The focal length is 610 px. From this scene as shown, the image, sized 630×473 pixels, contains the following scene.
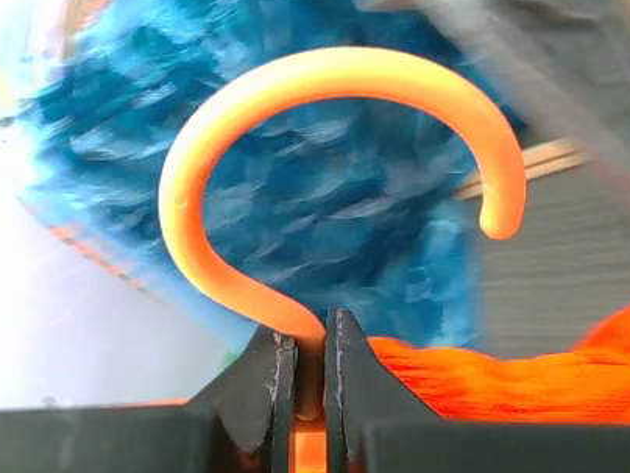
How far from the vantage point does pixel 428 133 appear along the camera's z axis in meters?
0.644

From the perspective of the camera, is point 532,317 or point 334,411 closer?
point 334,411

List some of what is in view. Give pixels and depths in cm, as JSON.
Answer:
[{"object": "hook", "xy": [356, 63], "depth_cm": 8.4}]

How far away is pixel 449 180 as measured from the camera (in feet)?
2.234

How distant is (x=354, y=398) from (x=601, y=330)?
506 millimetres

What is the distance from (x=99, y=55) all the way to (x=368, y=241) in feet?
1.078

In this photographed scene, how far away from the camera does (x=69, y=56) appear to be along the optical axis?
47.2 cm

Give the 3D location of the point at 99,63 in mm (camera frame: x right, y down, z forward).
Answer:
(-166, -133, 474)

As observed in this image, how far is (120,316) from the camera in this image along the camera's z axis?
80.5 centimetres

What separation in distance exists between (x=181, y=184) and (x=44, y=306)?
2.384ft

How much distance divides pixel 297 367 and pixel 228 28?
43.0cm

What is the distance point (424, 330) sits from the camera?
26.40 inches

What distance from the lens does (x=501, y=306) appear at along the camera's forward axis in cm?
62.0

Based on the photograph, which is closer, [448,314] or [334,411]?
[334,411]

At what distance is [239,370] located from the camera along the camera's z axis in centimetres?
10.1

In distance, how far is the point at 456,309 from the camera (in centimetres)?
65.6

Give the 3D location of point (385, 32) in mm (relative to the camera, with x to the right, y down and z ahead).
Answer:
(67, -193, 580)

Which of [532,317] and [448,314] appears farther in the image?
[448,314]
